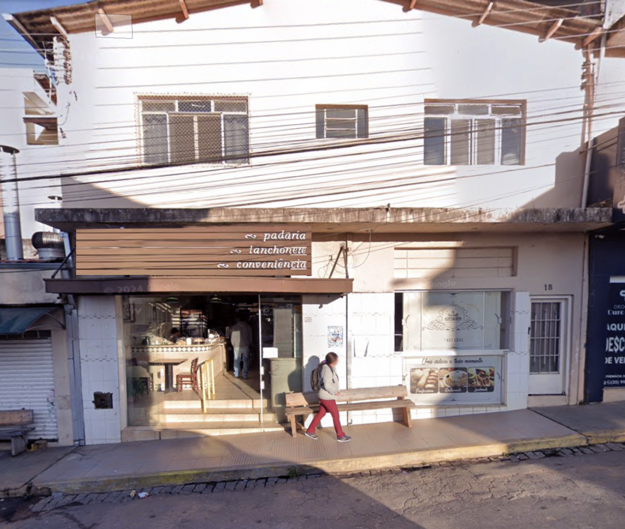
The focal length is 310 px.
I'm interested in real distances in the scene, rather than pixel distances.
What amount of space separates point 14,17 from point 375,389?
9777 millimetres

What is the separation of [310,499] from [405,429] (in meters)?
2.44

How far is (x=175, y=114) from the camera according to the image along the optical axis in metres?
6.07

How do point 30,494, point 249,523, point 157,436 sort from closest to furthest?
point 249,523 < point 30,494 < point 157,436

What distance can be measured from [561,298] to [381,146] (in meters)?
4.86

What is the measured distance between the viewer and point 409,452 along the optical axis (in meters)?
4.93

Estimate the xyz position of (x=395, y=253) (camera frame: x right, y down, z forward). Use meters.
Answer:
(1.67, -0.23, 6.27)

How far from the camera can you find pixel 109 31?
5836 millimetres

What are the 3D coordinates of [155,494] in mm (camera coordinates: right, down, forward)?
(-2192, 3228, 4367)

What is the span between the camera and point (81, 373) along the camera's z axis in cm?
567

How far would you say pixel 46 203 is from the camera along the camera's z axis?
25.9ft

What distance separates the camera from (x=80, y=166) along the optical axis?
19.1 ft

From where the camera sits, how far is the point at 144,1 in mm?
5727

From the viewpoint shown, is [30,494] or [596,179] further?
[596,179]

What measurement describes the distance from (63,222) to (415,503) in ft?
22.1

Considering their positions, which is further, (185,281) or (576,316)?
(576,316)

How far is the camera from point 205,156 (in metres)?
6.13

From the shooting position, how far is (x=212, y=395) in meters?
6.75

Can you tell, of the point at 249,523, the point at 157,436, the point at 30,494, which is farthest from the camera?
the point at 157,436

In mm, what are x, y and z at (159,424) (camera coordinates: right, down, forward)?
(-2980, 3122, 6078)

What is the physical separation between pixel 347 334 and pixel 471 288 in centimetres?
269

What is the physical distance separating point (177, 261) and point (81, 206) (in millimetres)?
2320

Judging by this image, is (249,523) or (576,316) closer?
(249,523)
